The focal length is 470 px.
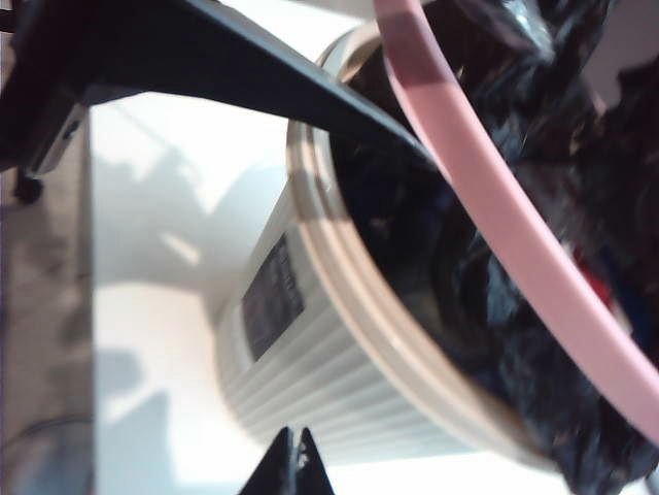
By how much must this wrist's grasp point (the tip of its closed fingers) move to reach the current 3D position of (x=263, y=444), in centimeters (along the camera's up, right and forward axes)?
(-12.1, -4.9, 27.8)

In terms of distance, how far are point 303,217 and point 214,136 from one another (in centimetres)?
36.5

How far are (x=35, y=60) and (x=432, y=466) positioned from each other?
0.45m

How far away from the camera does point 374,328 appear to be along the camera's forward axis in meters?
0.17

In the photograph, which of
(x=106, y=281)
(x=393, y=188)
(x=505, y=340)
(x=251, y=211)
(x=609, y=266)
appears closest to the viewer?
(x=505, y=340)

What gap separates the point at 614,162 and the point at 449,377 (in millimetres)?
126

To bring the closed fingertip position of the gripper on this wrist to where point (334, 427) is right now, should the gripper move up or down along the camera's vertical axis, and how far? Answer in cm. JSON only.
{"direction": "down", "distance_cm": 6.6}

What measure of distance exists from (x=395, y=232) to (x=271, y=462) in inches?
4.70

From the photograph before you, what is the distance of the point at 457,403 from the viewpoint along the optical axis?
159 mm

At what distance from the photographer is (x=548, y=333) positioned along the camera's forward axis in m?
0.14

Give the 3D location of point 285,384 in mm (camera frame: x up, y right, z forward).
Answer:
(-80, -29, 271)

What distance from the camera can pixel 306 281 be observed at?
8.47 inches

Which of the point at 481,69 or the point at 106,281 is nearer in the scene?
the point at 481,69

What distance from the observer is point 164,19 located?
9.3 centimetres

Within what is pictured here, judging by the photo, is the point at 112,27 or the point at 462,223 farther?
the point at 462,223

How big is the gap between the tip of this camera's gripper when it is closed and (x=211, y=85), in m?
0.07

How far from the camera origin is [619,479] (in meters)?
0.16

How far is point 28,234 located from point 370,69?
3.611 ft

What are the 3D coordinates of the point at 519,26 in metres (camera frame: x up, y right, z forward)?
(0.049, 0.041, 0.106)

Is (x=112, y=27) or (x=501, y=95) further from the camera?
(x=501, y=95)

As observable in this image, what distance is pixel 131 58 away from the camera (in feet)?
0.32

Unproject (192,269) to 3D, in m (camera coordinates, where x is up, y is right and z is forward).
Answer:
(-0.021, -0.128, 0.420)

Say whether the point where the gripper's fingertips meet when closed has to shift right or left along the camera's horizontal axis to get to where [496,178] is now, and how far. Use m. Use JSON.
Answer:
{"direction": "right", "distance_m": 0.051}

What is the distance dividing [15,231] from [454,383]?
118.2cm

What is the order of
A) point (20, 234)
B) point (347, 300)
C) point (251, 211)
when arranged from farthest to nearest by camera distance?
point (20, 234) > point (251, 211) > point (347, 300)

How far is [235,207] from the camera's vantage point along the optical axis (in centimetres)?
47.2

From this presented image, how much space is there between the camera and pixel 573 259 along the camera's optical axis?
0.761 feet
